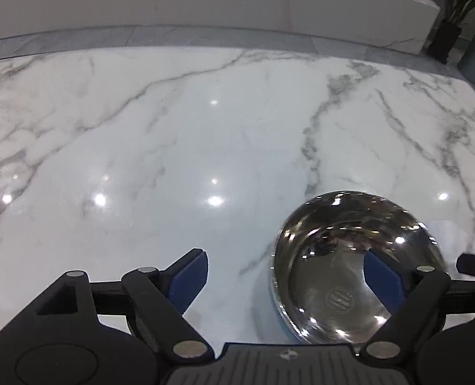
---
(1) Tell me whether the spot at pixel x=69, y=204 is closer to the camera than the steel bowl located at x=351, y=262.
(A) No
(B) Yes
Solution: (A) No
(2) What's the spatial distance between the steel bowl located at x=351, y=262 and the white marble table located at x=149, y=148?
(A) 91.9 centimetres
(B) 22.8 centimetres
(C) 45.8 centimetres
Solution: (B) 22.8 centimetres
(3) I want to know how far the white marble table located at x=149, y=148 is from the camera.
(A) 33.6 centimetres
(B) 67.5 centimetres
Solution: (A) 33.6 centimetres
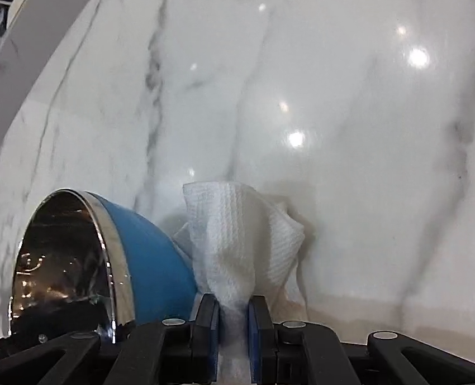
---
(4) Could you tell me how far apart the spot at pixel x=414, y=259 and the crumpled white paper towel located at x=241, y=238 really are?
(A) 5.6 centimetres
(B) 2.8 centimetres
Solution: (A) 5.6 centimetres
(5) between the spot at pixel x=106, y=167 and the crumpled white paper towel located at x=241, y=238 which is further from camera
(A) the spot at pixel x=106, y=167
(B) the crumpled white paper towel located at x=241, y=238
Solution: (A) the spot at pixel x=106, y=167
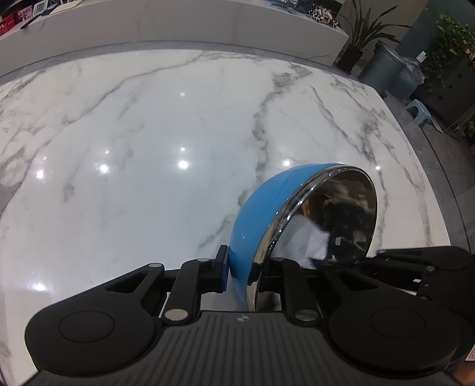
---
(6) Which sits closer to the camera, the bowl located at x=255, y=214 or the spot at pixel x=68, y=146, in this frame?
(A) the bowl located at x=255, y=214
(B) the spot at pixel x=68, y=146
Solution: (A) the bowl located at x=255, y=214
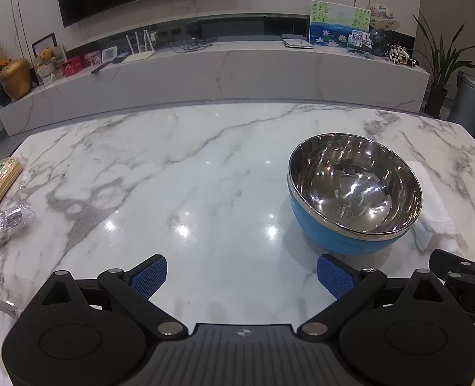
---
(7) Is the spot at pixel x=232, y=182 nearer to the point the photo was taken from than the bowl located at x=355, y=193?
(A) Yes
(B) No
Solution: (B) No
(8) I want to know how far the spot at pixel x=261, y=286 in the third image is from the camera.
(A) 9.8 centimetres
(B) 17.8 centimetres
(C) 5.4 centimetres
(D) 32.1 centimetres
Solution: (A) 9.8 centimetres
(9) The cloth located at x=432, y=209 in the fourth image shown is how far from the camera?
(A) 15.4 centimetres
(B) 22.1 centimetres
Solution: (B) 22.1 centimetres
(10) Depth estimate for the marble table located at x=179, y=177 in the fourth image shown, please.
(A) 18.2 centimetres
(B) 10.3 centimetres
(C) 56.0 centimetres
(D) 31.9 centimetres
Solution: (D) 31.9 centimetres
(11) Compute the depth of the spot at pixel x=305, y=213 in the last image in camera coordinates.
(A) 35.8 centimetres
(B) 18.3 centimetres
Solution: (B) 18.3 centimetres
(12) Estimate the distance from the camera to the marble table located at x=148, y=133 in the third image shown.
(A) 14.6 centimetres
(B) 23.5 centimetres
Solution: (B) 23.5 centimetres
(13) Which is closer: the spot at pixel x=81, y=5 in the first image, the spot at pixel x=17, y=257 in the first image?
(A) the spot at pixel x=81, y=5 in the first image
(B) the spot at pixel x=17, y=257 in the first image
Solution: (B) the spot at pixel x=17, y=257 in the first image
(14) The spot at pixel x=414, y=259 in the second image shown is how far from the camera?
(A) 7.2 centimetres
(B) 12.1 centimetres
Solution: (B) 12.1 centimetres
